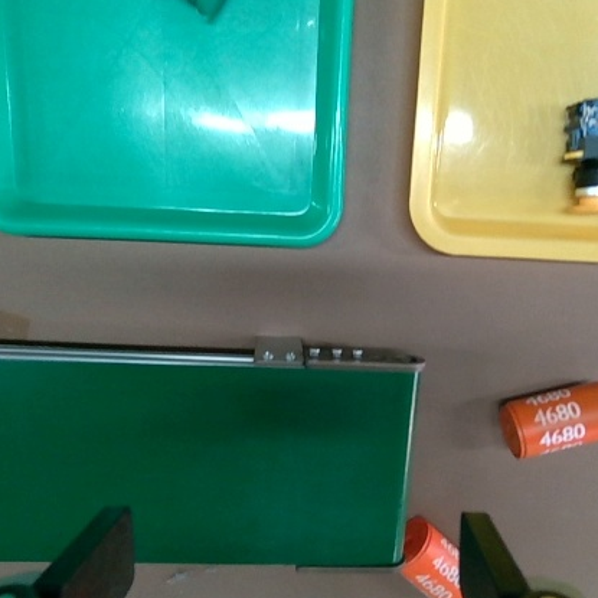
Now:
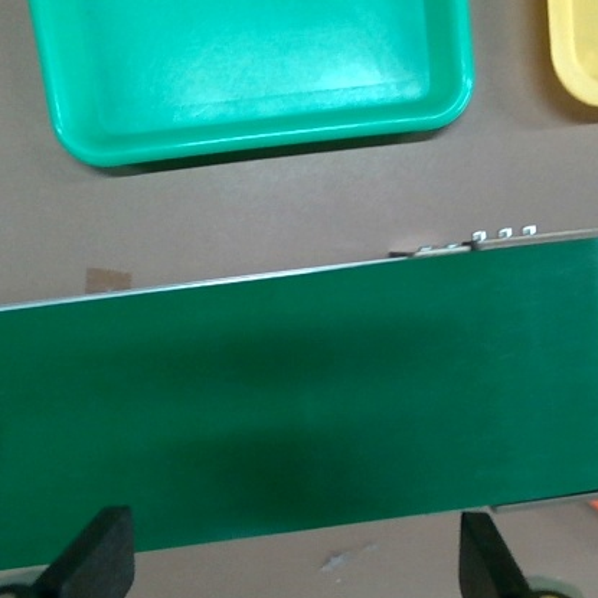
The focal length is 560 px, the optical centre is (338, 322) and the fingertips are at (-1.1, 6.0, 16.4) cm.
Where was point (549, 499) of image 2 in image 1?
[342, 567]
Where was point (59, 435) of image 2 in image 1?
out of view
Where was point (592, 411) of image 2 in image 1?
[389, 504]
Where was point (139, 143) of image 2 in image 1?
[46, 219]
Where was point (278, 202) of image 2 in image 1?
[164, 280]
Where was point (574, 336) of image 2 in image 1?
[381, 445]
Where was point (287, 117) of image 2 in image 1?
[181, 212]
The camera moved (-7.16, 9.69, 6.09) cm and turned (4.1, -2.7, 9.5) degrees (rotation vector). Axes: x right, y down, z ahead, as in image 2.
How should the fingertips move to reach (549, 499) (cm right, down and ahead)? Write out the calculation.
In image 1: (342, 567)
Lens distortion: small
Corrected for the turn = (342, 567) rotated by (-4.1, 2.7, -9.5) degrees = (414, 611)
Shift in x = 414 - 549 = -135 px
Pixels from centre = 414 - 338 = 76 px
Depth = (focal length * move right - pixels from centre * move ahead) / shift = (560 * (-7.16) - 76 * 6.09) / (-135) = (-4009.6 - 462.84) / (-135) = -4472.44 / (-135) = 33.1 cm
Right of the camera = (x - centre x) * depth / focal length = (549 - 338) * 33.1 / 560 = 12.5 cm
Down from the camera = (y - centre y) * depth / focal length = (499 - 322) * 33.1 / 560 = 10.5 cm
From the fingertips = (right, down, depth) - fingertips = (12.5, 10.5, 33.1) - (-1.1, 6.0, 16.4) = (13.6, 4.5, 16.7) cm
Between the fingers? no
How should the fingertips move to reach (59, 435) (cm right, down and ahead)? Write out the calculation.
In image 1: out of view, so can't triangulate
Estimated depth ≈ 30.7 cm
Right of the camera = (x - centre x) * depth / focal length = (59 - 338) * 30.7 / 560 = -15.3 cm
Down from the camera = (y - centre y) * depth / focal length = (435 - 322) * 30.7 / 560 = 6.2 cm
From the fingertips = (right, down, depth) - fingertips = (-15.3, 6.2, 30.7) - (-1.1, 6.0, 16.4) = (-14.2, 0.2, 14.3) cm
Between the fingers? no
